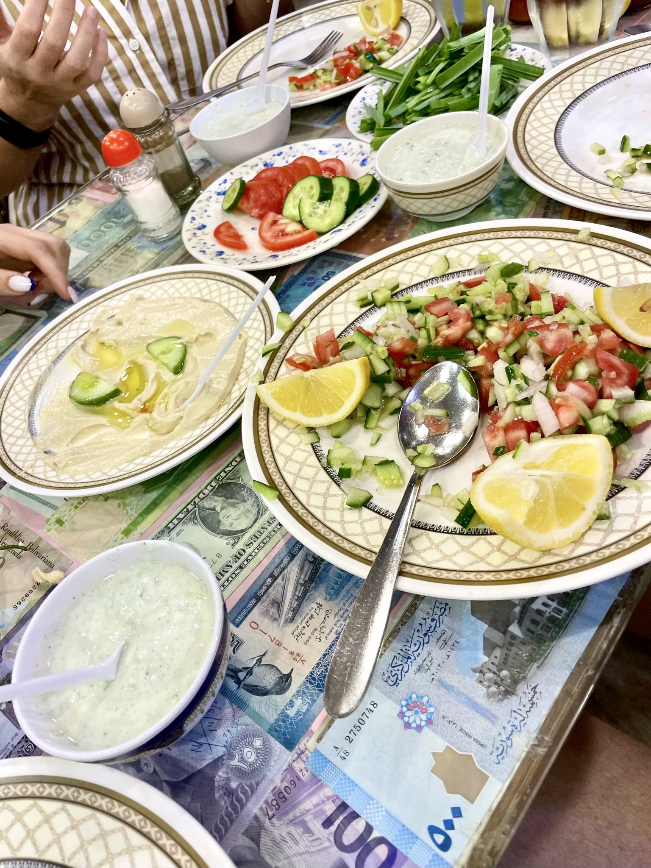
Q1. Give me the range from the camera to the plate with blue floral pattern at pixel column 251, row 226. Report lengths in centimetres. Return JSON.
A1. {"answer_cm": 63.1}

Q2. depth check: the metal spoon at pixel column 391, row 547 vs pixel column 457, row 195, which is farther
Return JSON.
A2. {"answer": "pixel column 457, row 195"}

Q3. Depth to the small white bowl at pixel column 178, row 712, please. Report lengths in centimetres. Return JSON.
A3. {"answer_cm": 33.8}

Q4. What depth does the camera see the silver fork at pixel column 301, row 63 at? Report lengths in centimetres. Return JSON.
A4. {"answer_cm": 79.1}

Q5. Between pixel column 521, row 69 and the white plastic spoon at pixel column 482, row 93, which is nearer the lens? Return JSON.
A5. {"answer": "white plastic spoon at pixel column 482, row 93"}

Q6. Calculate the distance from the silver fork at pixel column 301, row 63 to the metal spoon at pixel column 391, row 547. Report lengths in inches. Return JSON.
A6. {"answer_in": 24.4}

